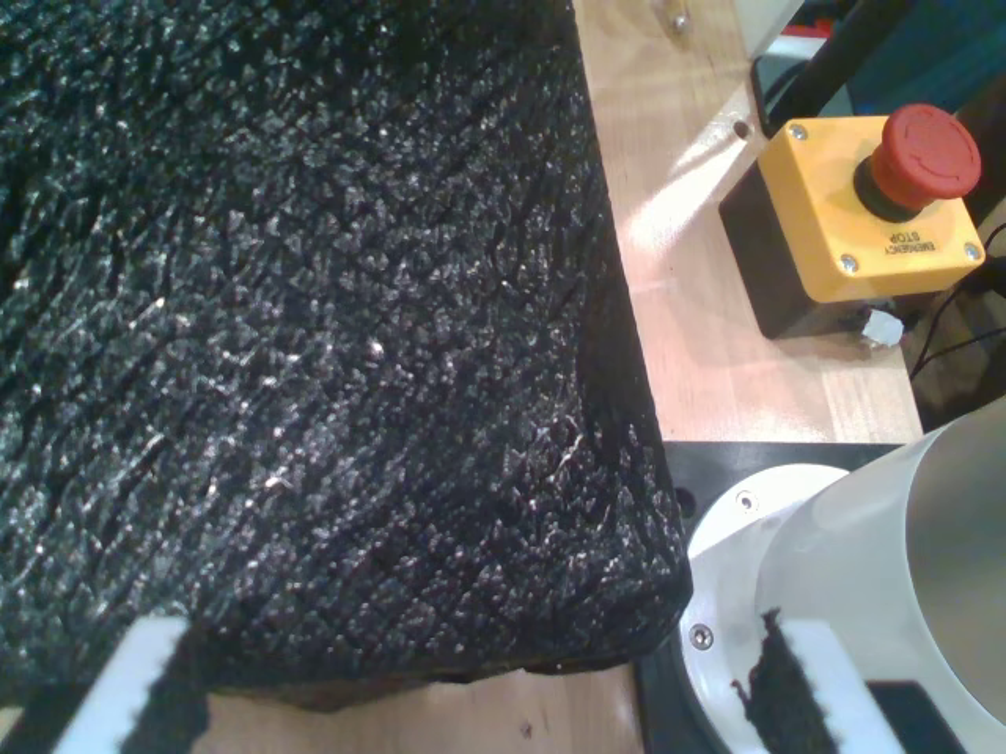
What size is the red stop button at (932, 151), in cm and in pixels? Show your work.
True size ~ 3.7 cm
Edge pixels: (871, 171), (971, 139)
Size in pixels = sqrt((971 - 871)**2 + (171 - 139)**2) = 105 px
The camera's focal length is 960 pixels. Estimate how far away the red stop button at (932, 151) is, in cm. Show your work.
Depth = focal length * true size / size in pixels = 960 * 3.7 / 105 = 33.8 cm
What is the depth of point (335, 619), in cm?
21.6
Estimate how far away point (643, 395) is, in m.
0.27
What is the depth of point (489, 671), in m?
0.23
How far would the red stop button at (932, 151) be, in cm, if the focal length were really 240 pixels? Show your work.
Depth = focal length * true size / size in pixels = 240 * 3.7 / 105 = 8.5 cm
